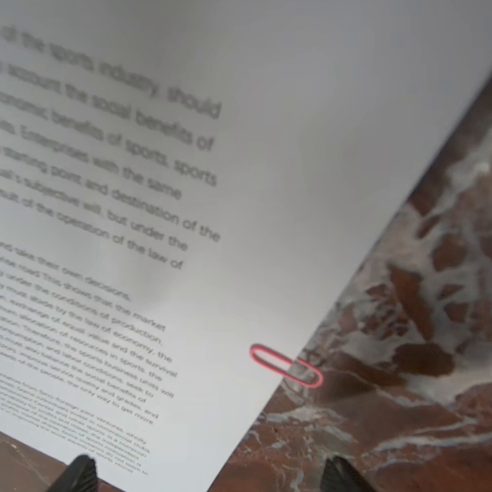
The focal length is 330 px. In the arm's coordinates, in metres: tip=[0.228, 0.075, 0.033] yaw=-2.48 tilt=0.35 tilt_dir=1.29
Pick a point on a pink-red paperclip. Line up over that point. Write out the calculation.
Pink-red paperclip: at (268, 351)
Spot straight below the gripper: (232, 388)
Error right in the image ≈ 0.010 m
Error up in the image ≈ 0.021 m
Image right, in the arm's axes = (cos(yaw), sin(yaw)) = (cos(-2.48), sin(-2.48)) = (-0.789, -0.614)
Image up, in the arm's axes = (-sin(yaw), cos(yaw)) = (0.614, -0.789)
Move = error right × image right + error up × image up = 0.010 × (-0.789, -0.614) + 0.021 × (0.614, -0.789) = (0.005, -0.023) m
Target = tip + move = (0.228, 0.075) + (0.005, -0.023) = (0.233, 0.052) m
Length of the move = √(0.005² + (-0.023)²) = 0.024 m
Lined up before the move (within 0.02 m)? 0.024 ≥ 0.02, so no
